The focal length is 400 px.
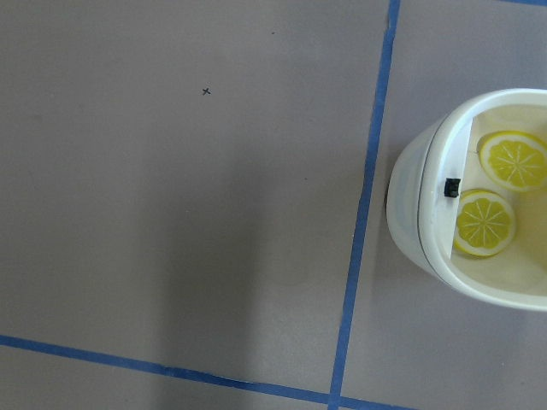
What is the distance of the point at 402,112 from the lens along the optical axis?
1.235 ft

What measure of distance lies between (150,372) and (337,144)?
29.0 centimetres

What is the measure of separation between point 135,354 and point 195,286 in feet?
0.30

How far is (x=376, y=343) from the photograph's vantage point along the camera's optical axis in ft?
1.25

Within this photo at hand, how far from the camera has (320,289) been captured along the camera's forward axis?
0.38 metres

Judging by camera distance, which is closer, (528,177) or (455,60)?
(528,177)

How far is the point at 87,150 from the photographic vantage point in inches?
15.48

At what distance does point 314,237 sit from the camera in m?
0.38

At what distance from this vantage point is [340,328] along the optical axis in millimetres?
382

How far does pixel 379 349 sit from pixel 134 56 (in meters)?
0.37

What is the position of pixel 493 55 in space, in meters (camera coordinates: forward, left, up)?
(0.371, -0.206, 0.140)

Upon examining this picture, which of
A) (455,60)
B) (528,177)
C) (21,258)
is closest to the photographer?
(528,177)

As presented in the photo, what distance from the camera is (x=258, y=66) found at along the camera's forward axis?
383 millimetres

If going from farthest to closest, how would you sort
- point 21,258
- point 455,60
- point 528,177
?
point 21,258 > point 455,60 > point 528,177

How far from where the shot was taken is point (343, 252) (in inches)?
14.99

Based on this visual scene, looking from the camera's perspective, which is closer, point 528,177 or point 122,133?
point 528,177

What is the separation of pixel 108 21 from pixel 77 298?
27.8 cm

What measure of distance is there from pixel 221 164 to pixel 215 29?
13.2cm

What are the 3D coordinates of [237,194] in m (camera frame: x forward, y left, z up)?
(0.386, 0.037, 0.009)

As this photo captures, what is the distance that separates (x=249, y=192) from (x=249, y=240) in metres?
0.05

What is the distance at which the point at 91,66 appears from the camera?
392mm

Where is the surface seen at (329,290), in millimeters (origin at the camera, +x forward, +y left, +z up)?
(382, -53, -84)
